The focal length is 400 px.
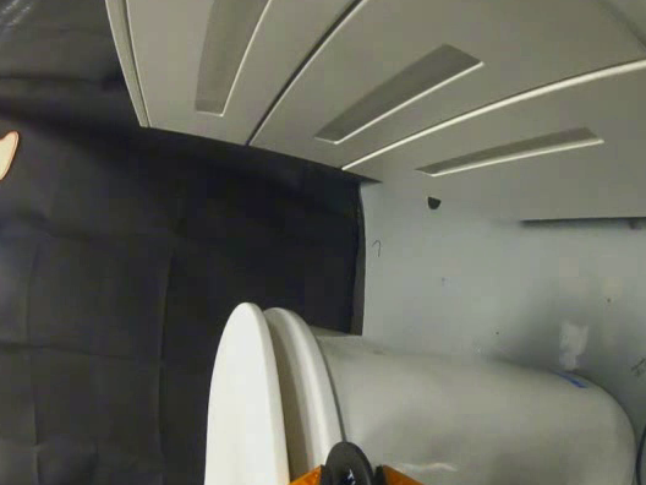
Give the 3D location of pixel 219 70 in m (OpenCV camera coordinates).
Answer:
(-0.066, -0.126, 0.227)

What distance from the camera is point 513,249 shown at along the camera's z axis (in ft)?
1.841

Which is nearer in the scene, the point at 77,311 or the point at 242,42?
the point at 242,42

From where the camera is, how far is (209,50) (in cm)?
20.0

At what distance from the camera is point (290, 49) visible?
0.186m

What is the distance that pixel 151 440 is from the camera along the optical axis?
77.2cm

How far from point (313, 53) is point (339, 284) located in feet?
2.974

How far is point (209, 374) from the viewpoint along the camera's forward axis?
0.863 meters

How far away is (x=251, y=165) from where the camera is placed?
1.052 m

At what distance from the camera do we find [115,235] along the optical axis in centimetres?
87.2

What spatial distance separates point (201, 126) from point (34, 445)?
95.7cm

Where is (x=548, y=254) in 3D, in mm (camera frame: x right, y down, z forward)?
(312, 9, 497)

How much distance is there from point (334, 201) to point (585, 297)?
2.616ft

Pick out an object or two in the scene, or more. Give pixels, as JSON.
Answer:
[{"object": "toilet lid", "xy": [236, 421]}]

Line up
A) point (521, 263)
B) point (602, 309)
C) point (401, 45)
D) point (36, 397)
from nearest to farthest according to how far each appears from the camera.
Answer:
point (401, 45), point (602, 309), point (521, 263), point (36, 397)

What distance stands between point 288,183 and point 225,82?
844 mm

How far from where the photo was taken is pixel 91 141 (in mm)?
892

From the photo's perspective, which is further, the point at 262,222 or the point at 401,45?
the point at 262,222
